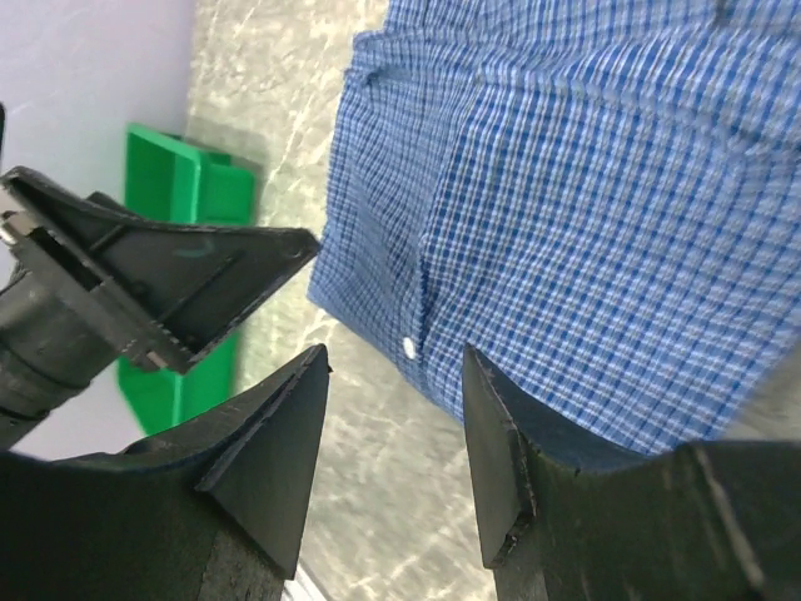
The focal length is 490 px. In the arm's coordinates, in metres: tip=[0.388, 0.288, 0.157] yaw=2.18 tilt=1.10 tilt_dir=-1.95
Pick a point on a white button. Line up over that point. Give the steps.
White button: pixel (409, 351)
Spot straight below the gripper: (586, 331)
Gap right in the picture ≈ -0.110 m
Gap up in the picture ≈ -0.020 m
Picture right, in the arm's axes = (cos(yaw), sin(yaw)) = (cos(2.18), sin(2.18)) = (-0.572, 0.820)
Picture up, in the arm's axes = (-sin(yaw), cos(yaw)) = (-0.820, -0.572)
Move = gap right · picture right + gap up · picture up = -0.110 · (-0.572, 0.820) + (-0.020) · (-0.820, -0.572) = (0.079, -0.079) m
New position = tip + move = (0.388, 0.288) + (0.079, -0.079) = (0.467, 0.209) m
Length of the move = √(0.079² + (-0.079)²) = 0.112 m
Lined up before the move (within 0.02 m)? 0.112 ≥ 0.02, so no
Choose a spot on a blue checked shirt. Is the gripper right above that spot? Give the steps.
Blue checked shirt: pixel (566, 180)
Spot straight below the gripper: (586, 331)
Gap right in the picture ≈ -0.007 m
Gap up in the picture ≈ 0.070 m
Picture right, in the arm's axes = (cos(yaw), sin(yaw)) = (cos(2.18), sin(2.18)) = (-0.572, 0.820)
Picture up, in the arm's axes = (-sin(yaw), cos(yaw)) = (-0.820, -0.572)
Move = gap right · picture right + gap up · picture up = -0.007 · (-0.572, 0.820) + 0.070 · (-0.820, -0.572) = (-0.053, -0.046) m
New position = tip + move = (0.388, 0.288) + (-0.053, -0.046) = (0.335, 0.242) m
Length of the move = √((-0.053)² + (-0.046)²) = 0.070 m
Lined up (within 0.02 m)? 0.070 ≥ 0.02, so no
